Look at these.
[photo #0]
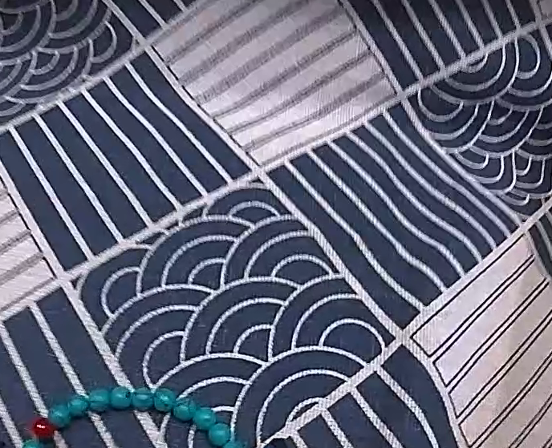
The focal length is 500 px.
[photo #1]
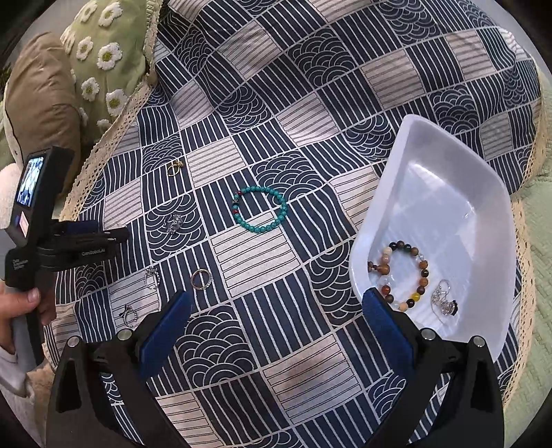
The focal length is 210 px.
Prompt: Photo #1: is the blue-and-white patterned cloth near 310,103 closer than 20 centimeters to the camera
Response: No.

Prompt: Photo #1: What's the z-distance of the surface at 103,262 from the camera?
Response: I'd estimate 20.6 centimeters.

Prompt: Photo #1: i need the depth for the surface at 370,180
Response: I'd estimate 25.0 centimeters.

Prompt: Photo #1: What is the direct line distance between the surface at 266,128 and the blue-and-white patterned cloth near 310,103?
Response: Close to 7.7 centimeters.

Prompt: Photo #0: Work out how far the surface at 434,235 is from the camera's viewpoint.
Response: About 16.7 centimeters.

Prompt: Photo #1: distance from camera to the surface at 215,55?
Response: The surface at 215,55 sits about 23.2 centimeters away.

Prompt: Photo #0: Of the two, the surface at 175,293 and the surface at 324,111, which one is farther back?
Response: The surface at 324,111 lies farther out.

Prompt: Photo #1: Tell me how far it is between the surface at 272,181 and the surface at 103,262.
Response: Looks like 24.3 centimeters.

